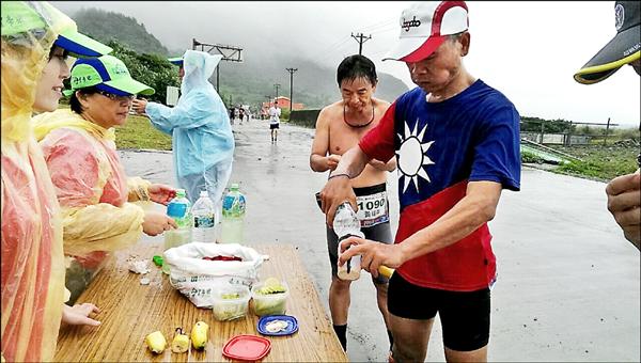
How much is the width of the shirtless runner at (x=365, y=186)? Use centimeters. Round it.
38 cm

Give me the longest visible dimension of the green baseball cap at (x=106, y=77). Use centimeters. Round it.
30 cm

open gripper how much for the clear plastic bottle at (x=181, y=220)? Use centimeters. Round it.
10 cm

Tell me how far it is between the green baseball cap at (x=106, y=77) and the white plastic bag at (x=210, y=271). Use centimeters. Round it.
79 cm

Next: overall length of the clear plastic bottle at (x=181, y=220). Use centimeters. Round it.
31 cm

